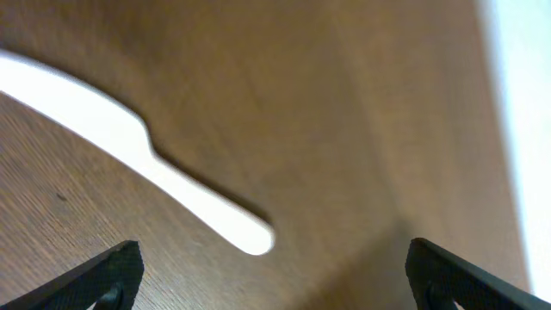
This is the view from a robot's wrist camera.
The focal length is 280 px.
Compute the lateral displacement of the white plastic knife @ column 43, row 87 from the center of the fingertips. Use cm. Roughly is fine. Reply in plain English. Looks like 11 cm to the left.
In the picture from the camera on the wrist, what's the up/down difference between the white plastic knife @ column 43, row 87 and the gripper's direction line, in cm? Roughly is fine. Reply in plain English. Estimate: 4 cm up.
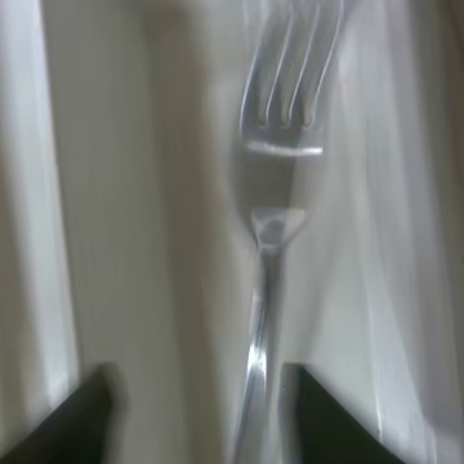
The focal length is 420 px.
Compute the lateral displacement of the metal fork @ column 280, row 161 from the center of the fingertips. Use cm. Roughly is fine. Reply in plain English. Looks like 3 cm to the right.
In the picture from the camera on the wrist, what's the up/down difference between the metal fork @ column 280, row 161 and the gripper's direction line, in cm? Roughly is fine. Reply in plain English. Estimate: 3 cm up.
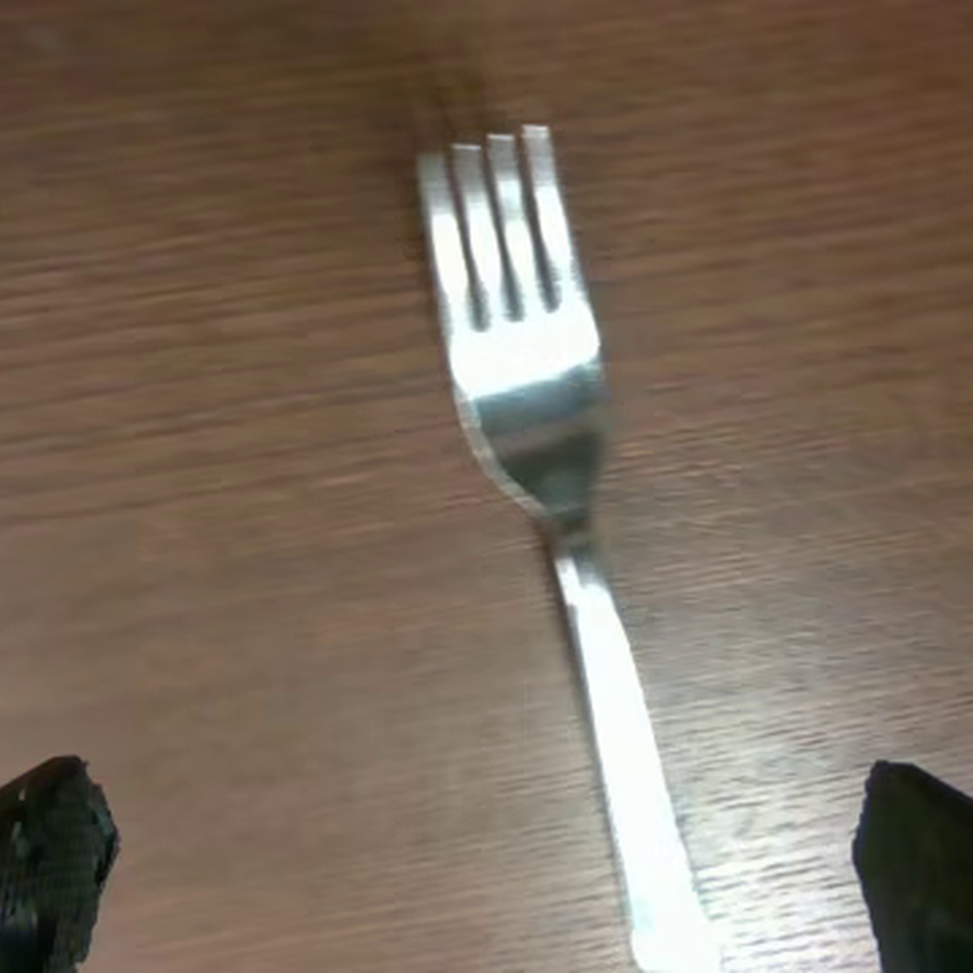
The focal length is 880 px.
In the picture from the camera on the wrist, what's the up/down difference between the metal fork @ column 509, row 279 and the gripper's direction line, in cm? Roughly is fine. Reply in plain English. Estimate: 4 cm up.
